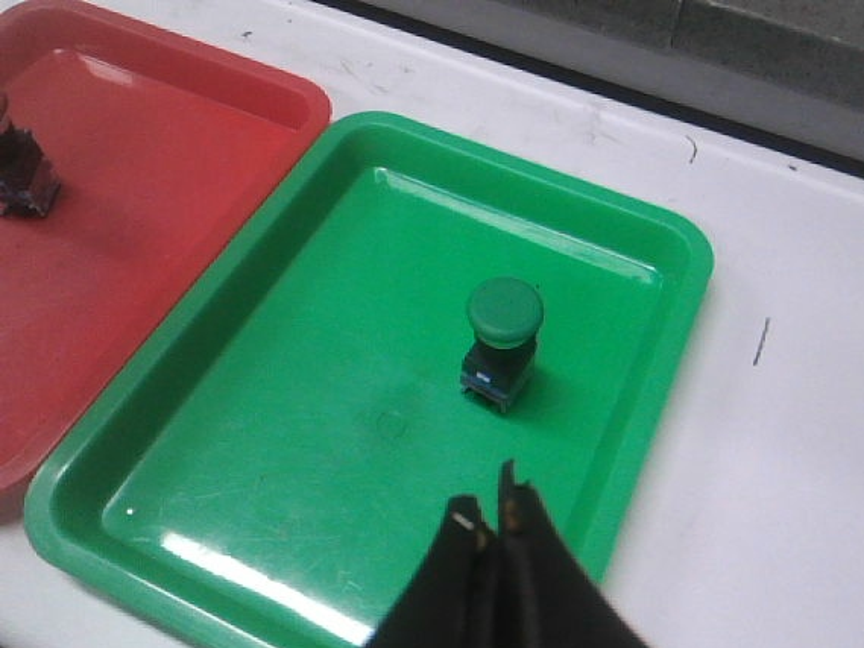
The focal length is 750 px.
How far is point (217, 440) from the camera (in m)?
0.391
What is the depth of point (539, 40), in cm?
55.3
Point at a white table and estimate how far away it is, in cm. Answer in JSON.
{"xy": [820, 456], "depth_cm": 40.8}
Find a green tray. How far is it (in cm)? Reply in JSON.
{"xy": [304, 440], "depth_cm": 39.4}
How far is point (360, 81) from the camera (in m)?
0.556
